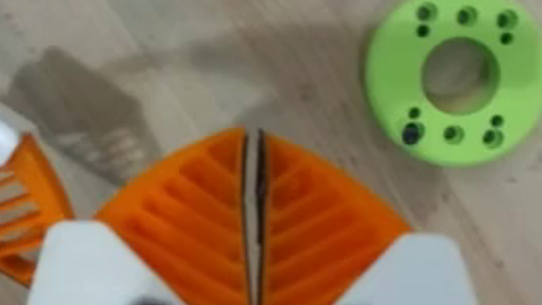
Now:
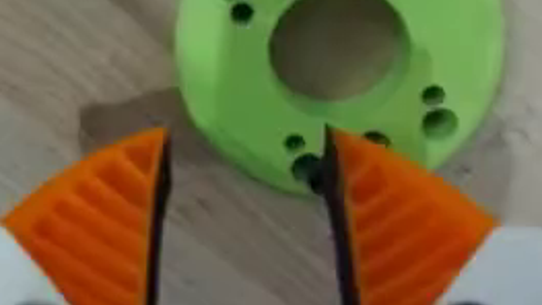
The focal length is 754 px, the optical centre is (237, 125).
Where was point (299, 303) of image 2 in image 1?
hidden
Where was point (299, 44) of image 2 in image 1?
[438, 78]
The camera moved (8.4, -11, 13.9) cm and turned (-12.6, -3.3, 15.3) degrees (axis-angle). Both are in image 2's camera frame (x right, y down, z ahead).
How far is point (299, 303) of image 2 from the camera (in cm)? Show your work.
In image 1: hidden, so can't triangulate
Estimated depth ≈ 25.1 cm
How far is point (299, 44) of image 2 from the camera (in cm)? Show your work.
In image 1: (438, 78)
Lens distortion: small
Corrected for the turn = (438, 78) rotated by (12.6, 3.3, -15.3) degrees = (452, -156)
Disparity in y = -156 − 44 = -200 px
Pixels from centre = -156 − 125 = -281 px
Depth = (focal length × move down − pixels from centre × move ahead) / disparity = (754 × (-11) − (-281) × 13.9) / (-200) = (-8294 − (-3905.9)) / (-200) = -4388.1 / (-200) = 21.9 cm
